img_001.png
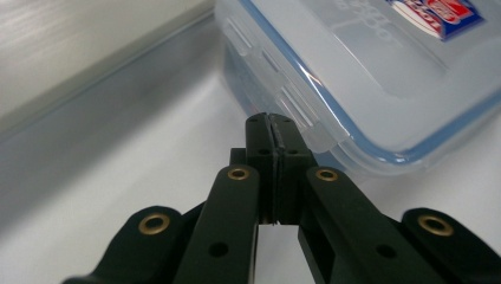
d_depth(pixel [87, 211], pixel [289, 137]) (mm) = 25
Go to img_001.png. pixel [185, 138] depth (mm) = 150
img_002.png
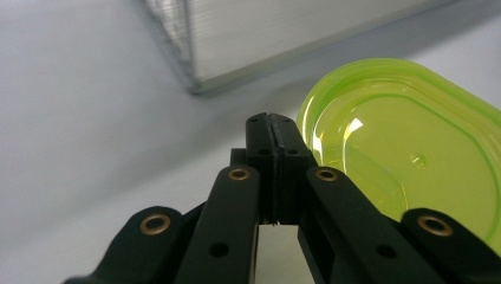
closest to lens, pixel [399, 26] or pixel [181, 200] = pixel [181, 200]
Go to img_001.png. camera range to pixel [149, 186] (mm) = 133
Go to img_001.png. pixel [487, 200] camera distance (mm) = 171
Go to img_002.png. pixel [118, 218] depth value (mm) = 133
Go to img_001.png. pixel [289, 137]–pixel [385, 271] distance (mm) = 58
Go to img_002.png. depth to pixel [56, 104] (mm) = 159
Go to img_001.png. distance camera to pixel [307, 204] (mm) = 77
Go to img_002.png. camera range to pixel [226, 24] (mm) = 194
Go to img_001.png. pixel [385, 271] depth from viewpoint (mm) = 47
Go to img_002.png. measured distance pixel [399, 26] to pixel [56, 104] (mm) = 293
